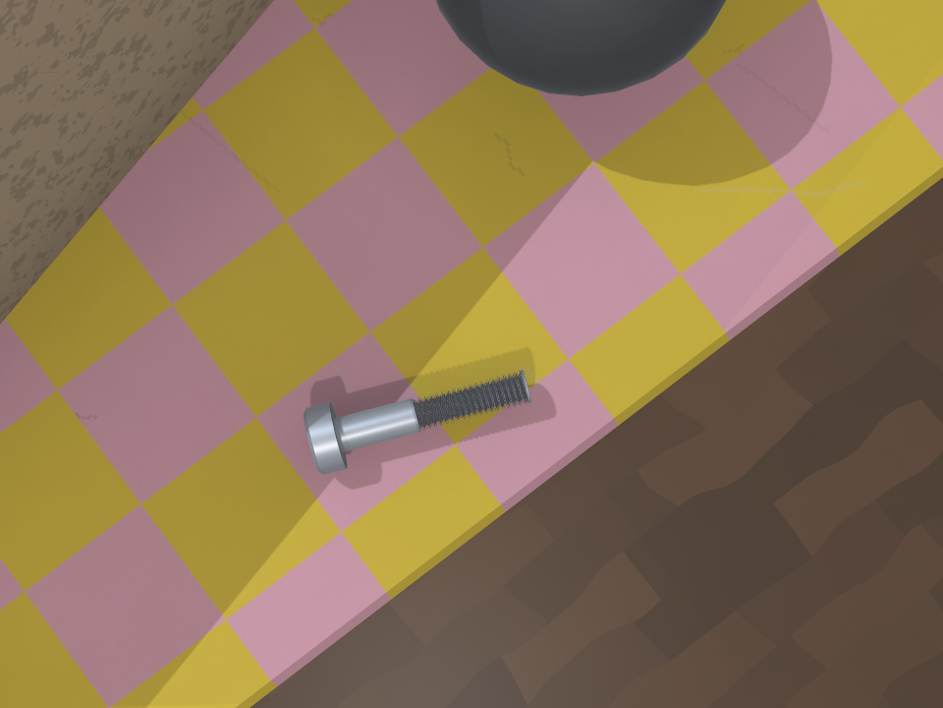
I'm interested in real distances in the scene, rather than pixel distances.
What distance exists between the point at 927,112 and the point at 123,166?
18.5cm

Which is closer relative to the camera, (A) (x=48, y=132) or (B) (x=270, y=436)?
(A) (x=48, y=132)

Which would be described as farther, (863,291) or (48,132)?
(863,291)

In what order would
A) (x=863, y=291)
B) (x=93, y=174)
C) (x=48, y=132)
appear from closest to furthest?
(x=48, y=132) → (x=93, y=174) → (x=863, y=291)

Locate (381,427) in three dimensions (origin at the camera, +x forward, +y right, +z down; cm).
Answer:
(30.7, -2.0, 1.6)

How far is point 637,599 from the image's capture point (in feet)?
3.10

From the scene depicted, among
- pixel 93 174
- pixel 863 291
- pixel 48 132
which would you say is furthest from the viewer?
pixel 863 291

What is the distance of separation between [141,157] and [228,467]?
74 mm

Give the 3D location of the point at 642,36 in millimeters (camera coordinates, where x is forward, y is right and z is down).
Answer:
(275, 34, -62)

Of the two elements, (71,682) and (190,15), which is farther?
(71,682)

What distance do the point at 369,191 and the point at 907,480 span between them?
28.17 inches

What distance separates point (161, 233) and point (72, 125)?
0.156 feet

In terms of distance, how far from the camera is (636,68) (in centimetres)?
28.4

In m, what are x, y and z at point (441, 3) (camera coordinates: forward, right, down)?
(0.289, -0.006, -0.072)

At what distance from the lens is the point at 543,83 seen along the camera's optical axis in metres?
0.29

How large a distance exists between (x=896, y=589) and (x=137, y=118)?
0.76 meters

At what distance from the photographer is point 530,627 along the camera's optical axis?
0.94 meters

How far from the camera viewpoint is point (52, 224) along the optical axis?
0.30m

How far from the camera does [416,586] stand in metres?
0.94

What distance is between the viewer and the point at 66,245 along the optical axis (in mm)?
321

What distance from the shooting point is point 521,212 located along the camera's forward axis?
0.32 meters

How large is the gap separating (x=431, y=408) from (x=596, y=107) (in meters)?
0.08

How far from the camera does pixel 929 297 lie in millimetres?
962
